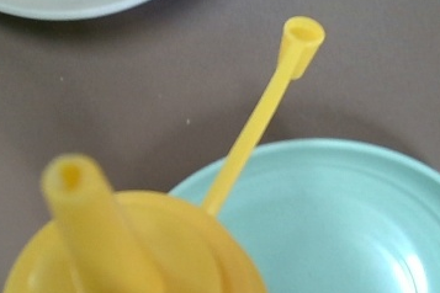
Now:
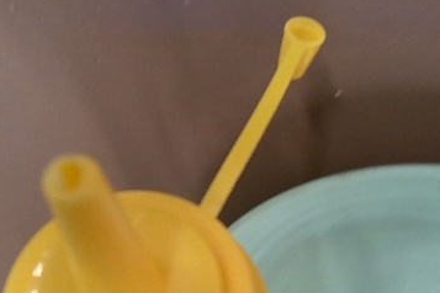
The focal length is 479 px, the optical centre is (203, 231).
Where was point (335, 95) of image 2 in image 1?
[187, 117]
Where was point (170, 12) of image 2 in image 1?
[49, 83]
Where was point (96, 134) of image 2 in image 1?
[5, 196]
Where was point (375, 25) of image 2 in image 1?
[200, 62]
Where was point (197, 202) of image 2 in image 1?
hidden
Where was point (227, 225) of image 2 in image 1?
hidden
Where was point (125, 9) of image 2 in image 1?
[13, 88]
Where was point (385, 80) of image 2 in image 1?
[218, 99]
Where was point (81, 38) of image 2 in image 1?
out of view
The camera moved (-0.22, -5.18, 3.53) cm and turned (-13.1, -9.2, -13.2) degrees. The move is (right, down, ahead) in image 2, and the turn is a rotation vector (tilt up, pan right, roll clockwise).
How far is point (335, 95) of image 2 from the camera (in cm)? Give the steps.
Match in image 1: (187, 117)
Lens distortion: small
With the camera's turn undone = (187, 117) rotated by (13.1, 9.2, 13.2) degrees = (309, -1)
Disparity in y = -1 - 95 = -96 px
Pixels from centre = -1 - 231 = -232 px
Depth = (focal length * move down - pixels from centre * move ahead) / disparity = (479 * (-5.18) - (-232) * 3.53) / (-96) = (-2481.22 - (-818.96)) / (-96) = -1662.26 / (-96) = 17.3 cm
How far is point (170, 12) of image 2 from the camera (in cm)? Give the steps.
Match in image 1: (49, 83)
Lens distortion: small
With the camera's turn undone = (49, 83) rotated by (13.1, 9.2, 13.2) degrees = (171, -66)
Disparity in y = -66 - 12 = -78 px
Pixels from centre = -66 - 231 = -297 px
Depth = (focal length * move down - pixels from centre * move ahead) / disparity = (479 * (-5.18) - (-297) * 3.53) / (-78) = (-2481.22 - (-1048.41)) / (-78) = -1432.81 / (-78) = 18.4 cm
